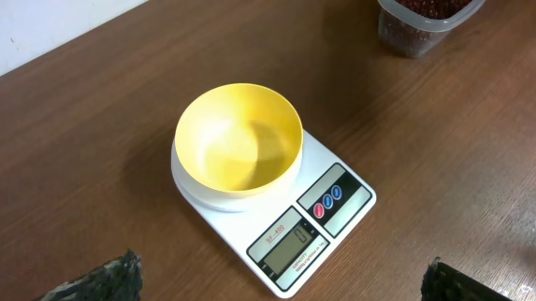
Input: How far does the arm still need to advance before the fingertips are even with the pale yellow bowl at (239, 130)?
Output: Roughly 24.9 centimetres.
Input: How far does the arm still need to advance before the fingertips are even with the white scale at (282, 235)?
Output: Roughly 17.7 centimetres.
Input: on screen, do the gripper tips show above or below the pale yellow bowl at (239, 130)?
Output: The gripper tips appear below the pale yellow bowl at (239, 130) in the photo.
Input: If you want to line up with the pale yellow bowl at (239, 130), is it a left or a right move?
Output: Pretty sure it's left.
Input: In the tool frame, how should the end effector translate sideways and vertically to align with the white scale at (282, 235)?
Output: It's 0.3 centimetres left and 12.4 centimetres down.
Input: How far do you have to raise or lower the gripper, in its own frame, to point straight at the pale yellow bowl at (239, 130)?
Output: Go 3.8 centimetres down.
